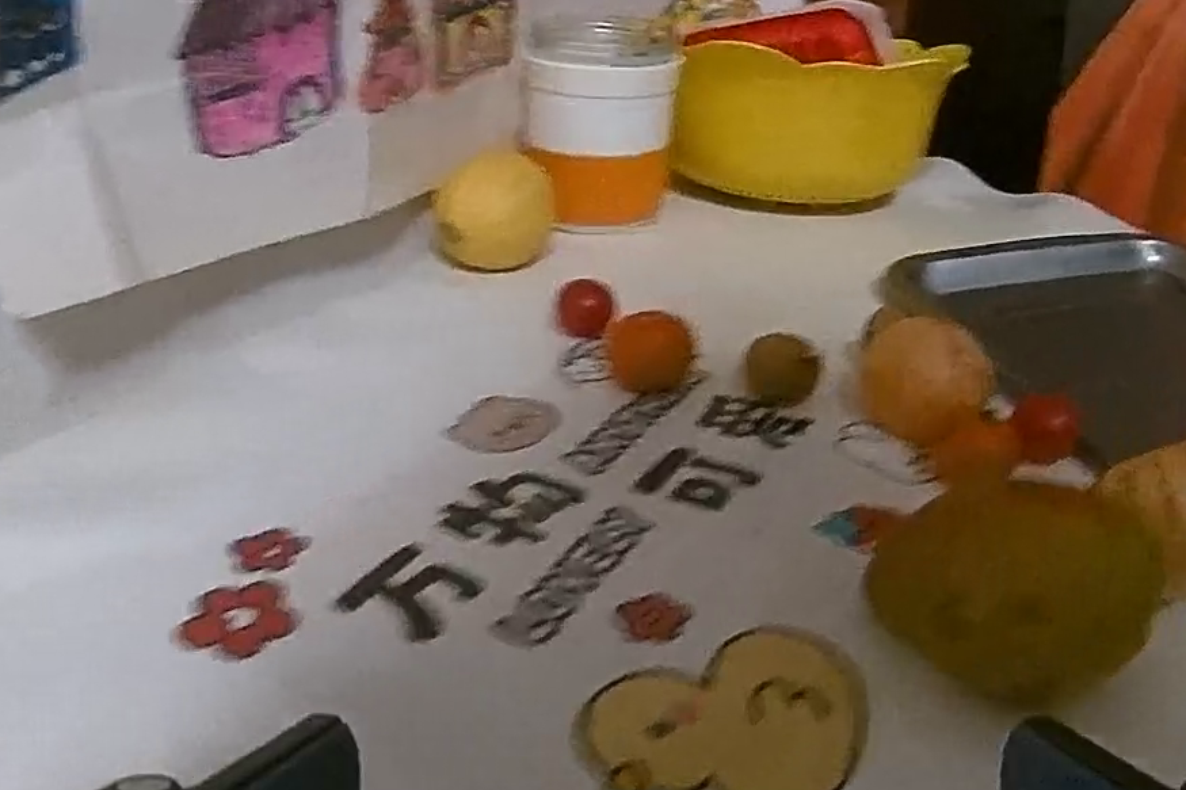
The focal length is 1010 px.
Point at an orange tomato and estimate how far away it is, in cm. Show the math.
Location: (644, 346)
Edge pixels: (607, 358), (694, 344)
Apparent span = sqrt((694 - 607)^2 + (358 - 344)^2) = 88 px
Physical span: about 3.1 cm
Distance from the camera = focal length * physical span / apparent span = 1010 * 3.1 / 88 = 35.6 cm
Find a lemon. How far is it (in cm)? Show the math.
Location: (494, 205)
Edge pixels: (434, 210), (552, 210)
Apparent span = 552 - 434 = 118 px
Physical span: about 5.4 cm
Distance from the camera = focal length * physical span / apparent span = 1010 * 5.4 / 118 = 46.2 cm
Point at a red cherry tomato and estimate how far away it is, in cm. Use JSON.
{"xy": [584, 302], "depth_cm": 39.2}
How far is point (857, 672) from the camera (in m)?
0.238
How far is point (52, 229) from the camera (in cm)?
27.3
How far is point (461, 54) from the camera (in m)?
0.442
